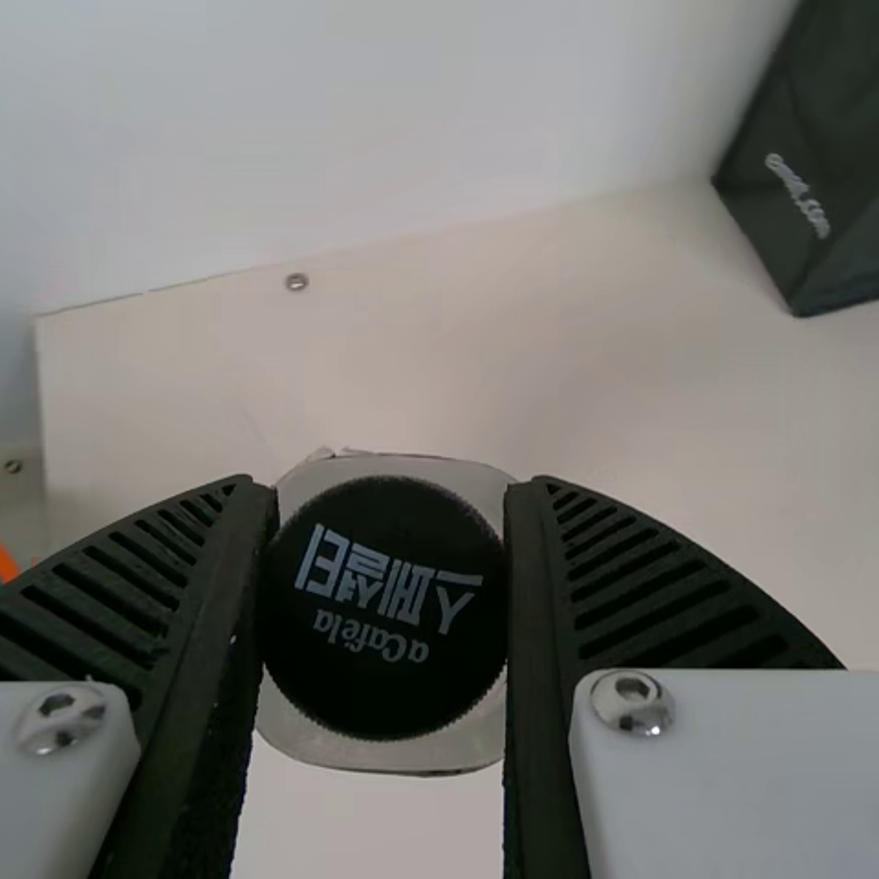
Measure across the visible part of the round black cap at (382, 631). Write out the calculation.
True span ≈ 3.8 cm
Endpoints: (382, 478), (382, 738)
Span in pixels = 738 - 478 = 260 px
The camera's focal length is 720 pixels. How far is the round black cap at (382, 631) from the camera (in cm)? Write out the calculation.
Distance from the camera = focal length × true span / span in pixels = 720 × 3.8 / 260 = 10.5 cm
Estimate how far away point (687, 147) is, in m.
0.499
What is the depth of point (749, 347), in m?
0.467
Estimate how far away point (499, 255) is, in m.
0.491
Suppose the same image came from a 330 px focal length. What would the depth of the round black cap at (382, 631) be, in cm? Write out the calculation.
Distance from the camera = focal length × true span / span in pixels = 330 × 3.8 / 260 = 4.8 cm
